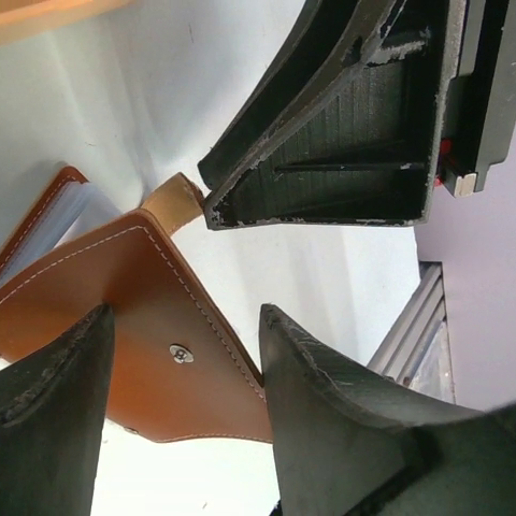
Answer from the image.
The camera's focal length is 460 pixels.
Input: Is the card holder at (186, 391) within a radius of 18 millimetres around the gripper fingertips? Answer yes or no.
Output: no
